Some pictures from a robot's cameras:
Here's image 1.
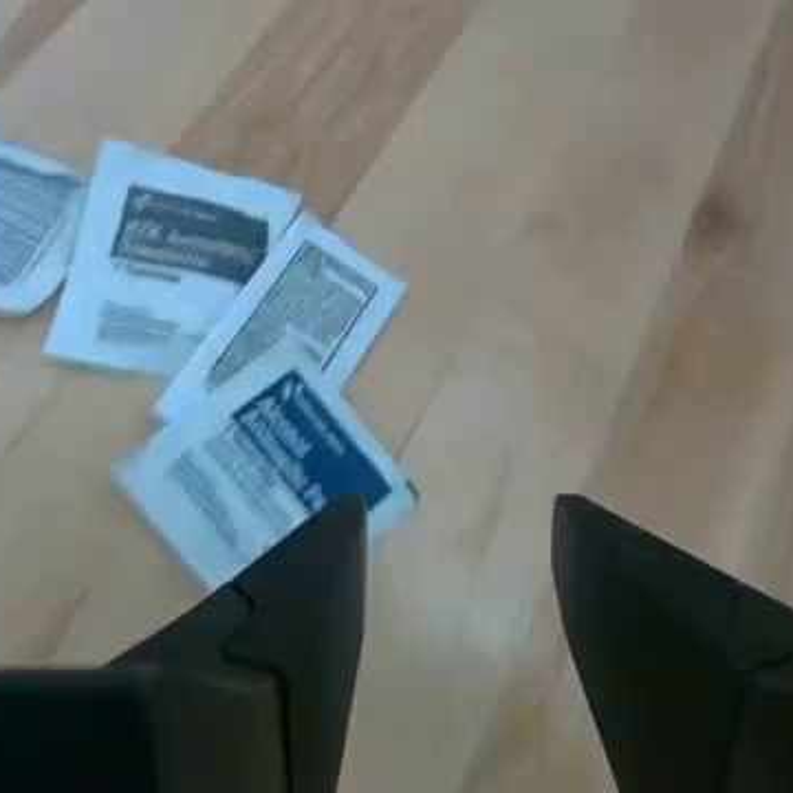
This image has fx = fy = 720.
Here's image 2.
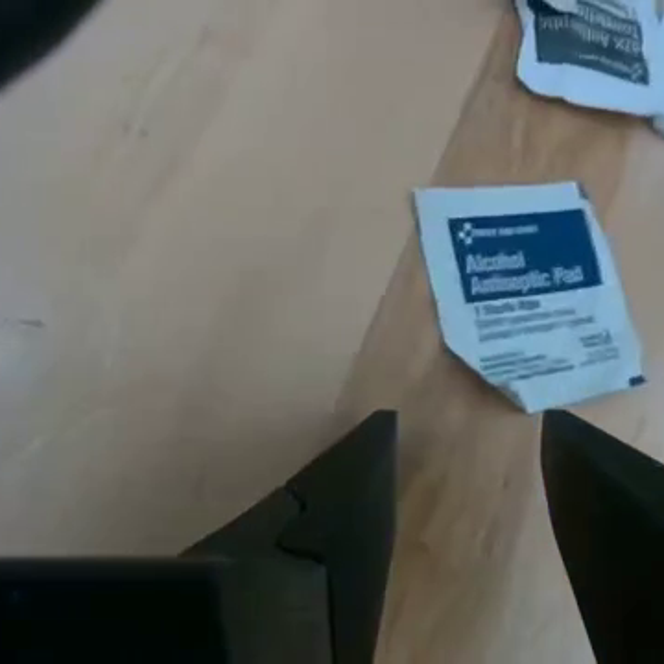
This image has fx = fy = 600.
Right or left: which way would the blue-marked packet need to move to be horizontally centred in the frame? left
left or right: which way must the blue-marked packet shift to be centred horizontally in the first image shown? right
